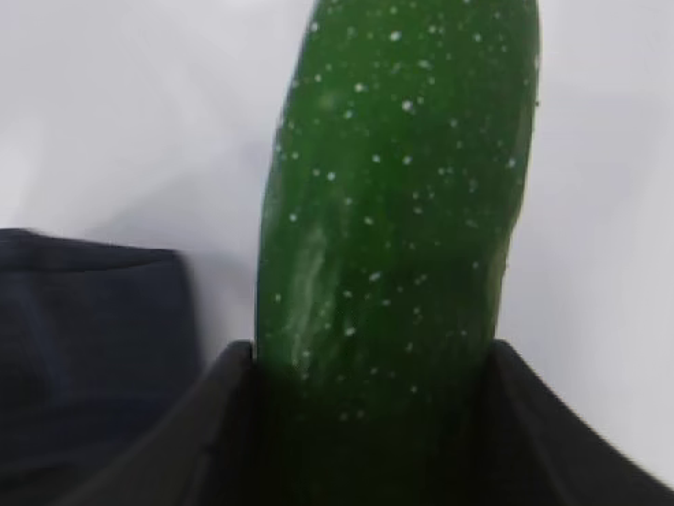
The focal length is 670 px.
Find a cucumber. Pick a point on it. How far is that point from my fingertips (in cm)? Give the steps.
Where the fingertips would meet: pixel (365, 387), depth ≈ 12.1 cm
Cucumber: pixel (394, 189), depth ≈ 9.6 cm
Ahead = object depth - fingertip depth = 9.6 - 12.1 = -2.5 cm
Right of the fingertips ≈ 0.4 cm
Down from the fingertips ≈ -3.4 cm
Straight-line distance = √(ahead² + right² + down²) = √((-2.5)² + 0.4² + (-3.4)²) = 4.2 cm
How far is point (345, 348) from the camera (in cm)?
9.8
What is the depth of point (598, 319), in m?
0.296
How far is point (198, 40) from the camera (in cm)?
36.4
